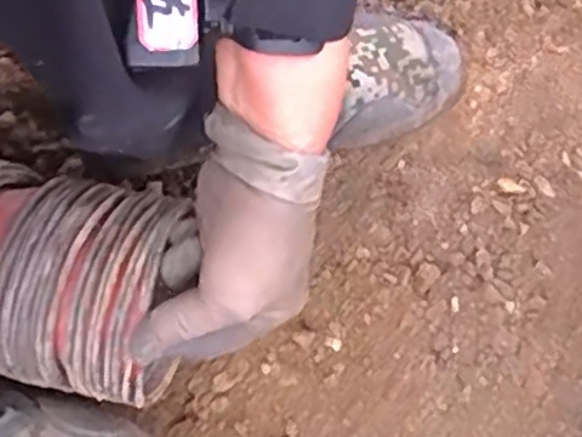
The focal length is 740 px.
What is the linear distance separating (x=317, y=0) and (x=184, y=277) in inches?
5.67

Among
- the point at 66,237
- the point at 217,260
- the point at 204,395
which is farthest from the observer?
the point at 204,395

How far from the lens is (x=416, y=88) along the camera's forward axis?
1.401ft

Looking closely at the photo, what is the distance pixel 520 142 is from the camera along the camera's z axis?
45.2cm

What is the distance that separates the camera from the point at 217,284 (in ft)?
1.066

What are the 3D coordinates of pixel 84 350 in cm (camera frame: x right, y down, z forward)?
(-9.0, 5.6, 36.3)

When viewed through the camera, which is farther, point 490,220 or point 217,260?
point 490,220

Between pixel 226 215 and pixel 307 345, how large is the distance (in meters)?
0.131

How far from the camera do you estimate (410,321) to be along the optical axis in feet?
1.371

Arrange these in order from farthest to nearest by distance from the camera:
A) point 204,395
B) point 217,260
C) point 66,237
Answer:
point 204,395 > point 66,237 > point 217,260

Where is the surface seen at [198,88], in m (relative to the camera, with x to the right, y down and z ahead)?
(-0.043, -0.063, 0.355)

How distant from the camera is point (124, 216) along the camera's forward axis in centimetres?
37.3

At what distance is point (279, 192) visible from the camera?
31.6cm

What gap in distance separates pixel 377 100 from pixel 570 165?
0.418 feet

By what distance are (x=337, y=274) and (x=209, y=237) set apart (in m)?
0.130

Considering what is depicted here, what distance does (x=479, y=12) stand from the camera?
0.492 m

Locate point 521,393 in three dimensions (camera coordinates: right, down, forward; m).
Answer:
(0.124, 0.091, 0.403)

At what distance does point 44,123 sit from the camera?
0.490 metres

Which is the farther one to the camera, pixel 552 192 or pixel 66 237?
pixel 552 192

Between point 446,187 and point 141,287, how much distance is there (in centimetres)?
18.9

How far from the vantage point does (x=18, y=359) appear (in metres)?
0.379

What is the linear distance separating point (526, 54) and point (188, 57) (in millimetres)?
266
